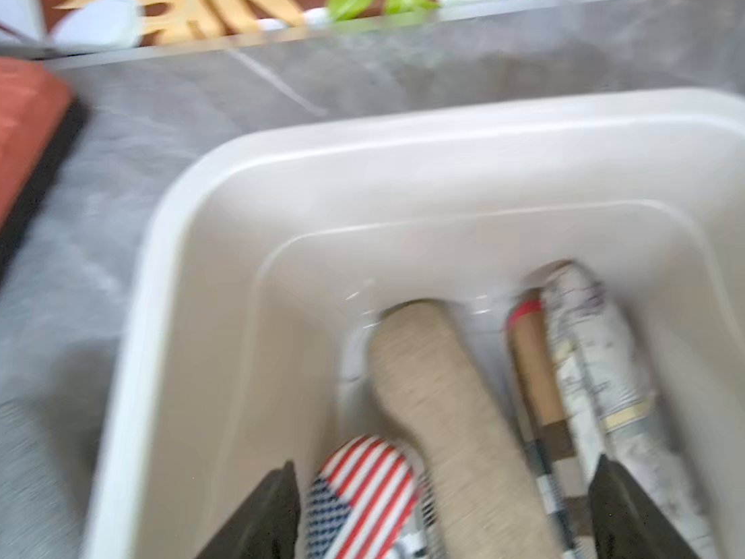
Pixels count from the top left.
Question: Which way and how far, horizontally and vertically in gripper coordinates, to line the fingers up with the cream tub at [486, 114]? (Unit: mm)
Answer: To line the gripper up with the cream tub at [486, 114] in its own frame, it should move 19 millimetres to the right and 52 millimetres up.

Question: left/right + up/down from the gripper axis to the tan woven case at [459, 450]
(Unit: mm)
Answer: In gripper coordinates, pointing the fingers straight at the tan woven case at [459, 450] calls for a shift of 15 millimetres to the right and 119 millimetres down.

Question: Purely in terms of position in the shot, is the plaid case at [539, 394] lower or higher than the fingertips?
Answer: In the shot, the plaid case at [539, 394] appears higher than the fingertips.

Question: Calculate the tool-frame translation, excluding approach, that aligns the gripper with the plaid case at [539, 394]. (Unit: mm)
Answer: In the gripper's frame, pointing the fingers straight at the plaid case at [539, 394] calls for a shift of 57 millimetres to the right and 92 millimetres down.

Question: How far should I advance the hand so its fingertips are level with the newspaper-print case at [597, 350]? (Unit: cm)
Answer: 10.7 centimetres in the pointing direction.

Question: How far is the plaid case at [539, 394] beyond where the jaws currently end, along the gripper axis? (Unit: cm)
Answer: Roughly 12.2 centimetres.

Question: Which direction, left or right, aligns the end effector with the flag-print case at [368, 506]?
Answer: Left, as far as I can tell.

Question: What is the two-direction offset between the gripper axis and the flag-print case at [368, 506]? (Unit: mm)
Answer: The in-plane displacement from the gripper axis to the flag-print case at [368, 506] amounts to 32 millimetres to the left and 123 millimetres down.

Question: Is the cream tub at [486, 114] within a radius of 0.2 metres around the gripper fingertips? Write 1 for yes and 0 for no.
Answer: 1

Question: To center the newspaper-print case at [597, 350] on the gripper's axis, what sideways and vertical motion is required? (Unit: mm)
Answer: You'd move 78 millimetres to the right and 53 millimetres down.

